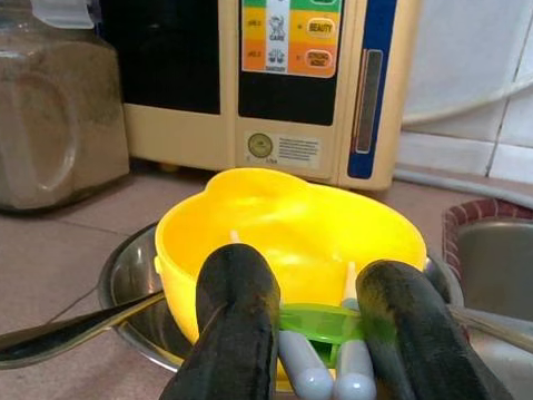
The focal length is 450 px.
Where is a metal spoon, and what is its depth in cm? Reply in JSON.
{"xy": [38, 341], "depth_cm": 14.8}
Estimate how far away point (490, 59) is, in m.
0.417
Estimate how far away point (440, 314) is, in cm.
7.7
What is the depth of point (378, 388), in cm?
8.1
